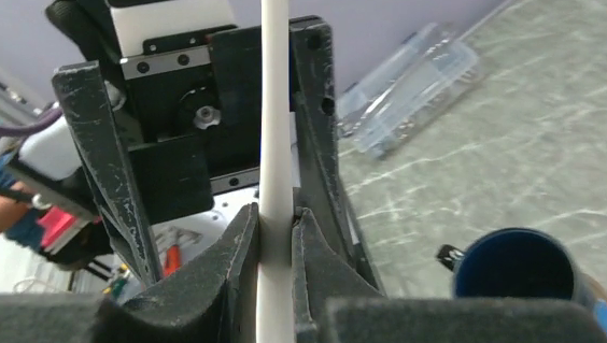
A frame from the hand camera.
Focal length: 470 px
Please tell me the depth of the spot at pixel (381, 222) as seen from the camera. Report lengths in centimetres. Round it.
The spot at pixel (381, 222) sits about 61 cm away.
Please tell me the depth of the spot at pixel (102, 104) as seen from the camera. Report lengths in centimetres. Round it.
The spot at pixel (102, 104) sits about 21 cm away.
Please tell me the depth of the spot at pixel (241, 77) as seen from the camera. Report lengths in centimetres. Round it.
The spot at pixel (241, 77) sits about 24 cm away.
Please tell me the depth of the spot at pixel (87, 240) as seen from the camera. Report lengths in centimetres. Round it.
The spot at pixel (87, 240) sits about 144 cm away.
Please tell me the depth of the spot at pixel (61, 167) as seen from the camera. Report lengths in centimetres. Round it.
The spot at pixel (61, 167) sits about 49 cm away.
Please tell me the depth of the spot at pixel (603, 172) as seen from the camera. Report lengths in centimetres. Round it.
The spot at pixel (603, 172) sits about 46 cm away.
